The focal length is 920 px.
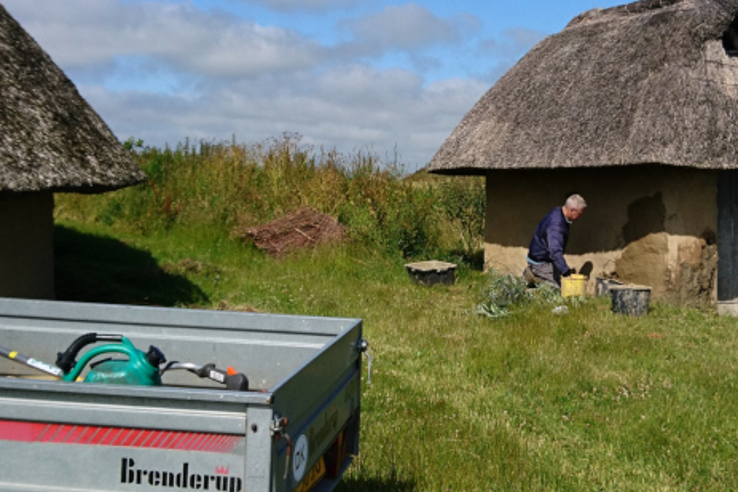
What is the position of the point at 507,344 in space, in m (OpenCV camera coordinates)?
(1.23, 0.88, 8.15)

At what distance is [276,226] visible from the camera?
1409 centimetres

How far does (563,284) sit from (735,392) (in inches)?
161

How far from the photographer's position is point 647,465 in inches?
201

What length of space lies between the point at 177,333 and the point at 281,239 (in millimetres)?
9367

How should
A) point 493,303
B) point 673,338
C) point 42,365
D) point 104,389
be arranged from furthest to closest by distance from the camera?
point 493,303 > point 673,338 > point 42,365 > point 104,389

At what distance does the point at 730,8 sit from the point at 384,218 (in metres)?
6.14

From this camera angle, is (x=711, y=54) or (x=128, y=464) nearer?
(x=128, y=464)

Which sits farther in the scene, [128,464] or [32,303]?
[32,303]

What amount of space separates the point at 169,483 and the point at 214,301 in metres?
8.38

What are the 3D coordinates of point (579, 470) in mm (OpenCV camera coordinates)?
(1173, 1254, 5086)

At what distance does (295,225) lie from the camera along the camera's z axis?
14102 millimetres

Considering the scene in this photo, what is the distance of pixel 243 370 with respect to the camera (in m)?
4.42

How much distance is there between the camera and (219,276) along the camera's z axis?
12.5m

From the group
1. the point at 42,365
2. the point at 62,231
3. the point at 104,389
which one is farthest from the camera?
the point at 62,231

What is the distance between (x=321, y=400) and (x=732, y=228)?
27.9ft

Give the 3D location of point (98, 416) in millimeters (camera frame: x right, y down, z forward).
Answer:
(-800, 512, 2992)

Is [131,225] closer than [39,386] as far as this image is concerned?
No

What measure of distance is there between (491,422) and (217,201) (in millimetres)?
9388

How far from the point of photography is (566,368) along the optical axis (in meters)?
7.21

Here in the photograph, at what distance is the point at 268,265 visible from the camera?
42.9ft

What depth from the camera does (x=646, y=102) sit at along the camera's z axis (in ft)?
34.8

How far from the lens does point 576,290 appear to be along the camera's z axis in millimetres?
10310
